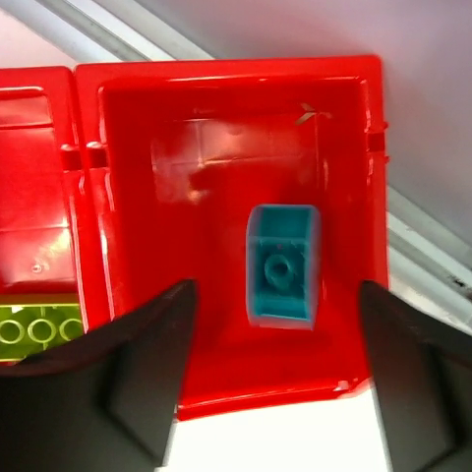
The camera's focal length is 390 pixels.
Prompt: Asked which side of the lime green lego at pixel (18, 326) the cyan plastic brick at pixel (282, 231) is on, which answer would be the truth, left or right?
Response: right

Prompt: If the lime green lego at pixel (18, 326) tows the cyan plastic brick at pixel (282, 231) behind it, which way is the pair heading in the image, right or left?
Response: left

